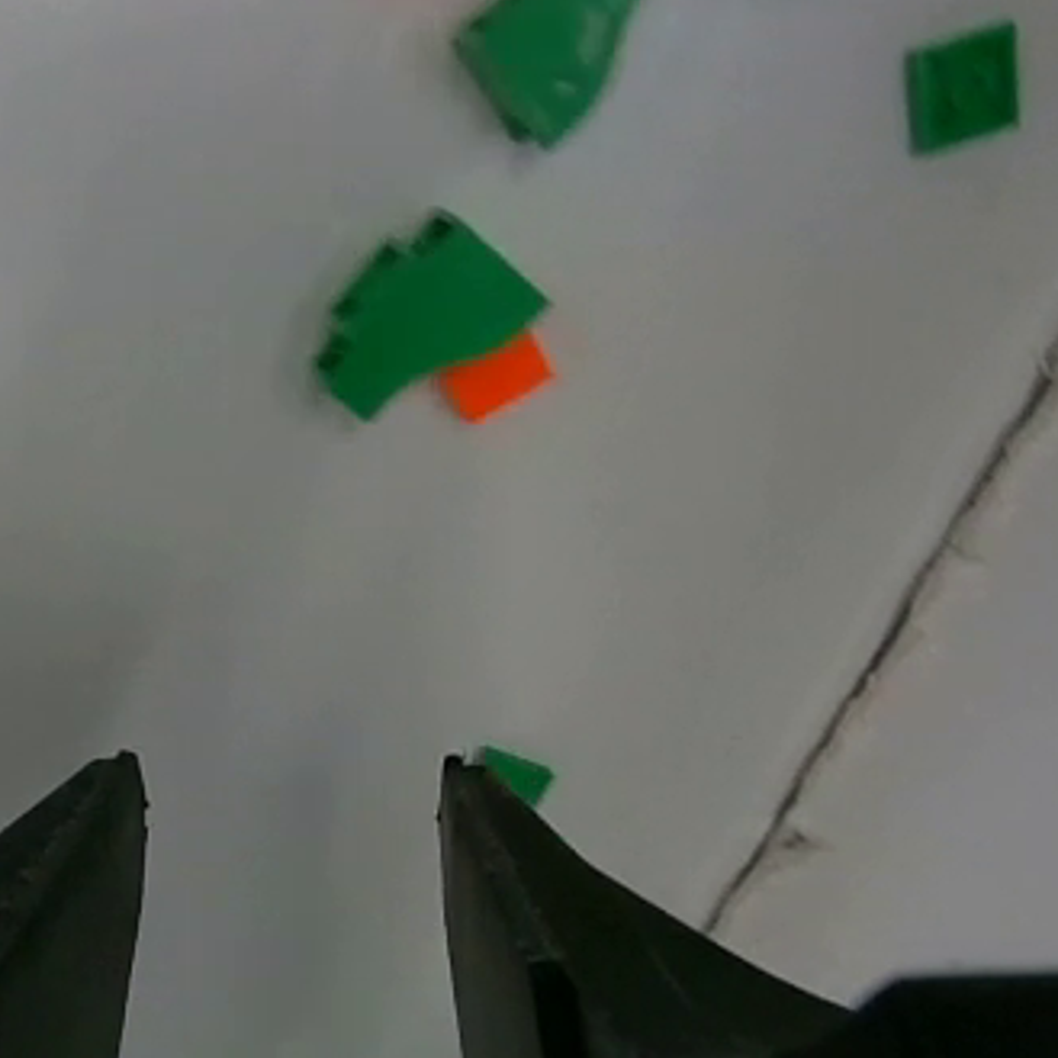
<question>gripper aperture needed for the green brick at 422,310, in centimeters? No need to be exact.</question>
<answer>~2 cm</answer>
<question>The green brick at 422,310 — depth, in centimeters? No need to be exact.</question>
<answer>~19 cm</answer>
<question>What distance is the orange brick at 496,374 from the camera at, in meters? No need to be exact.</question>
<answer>~0.20 m</answer>
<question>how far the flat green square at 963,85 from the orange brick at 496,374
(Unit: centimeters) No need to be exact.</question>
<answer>~9 cm</answer>
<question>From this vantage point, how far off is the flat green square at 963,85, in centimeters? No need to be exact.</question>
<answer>~20 cm</answer>
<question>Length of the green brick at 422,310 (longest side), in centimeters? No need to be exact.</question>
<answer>~3 cm</answer>
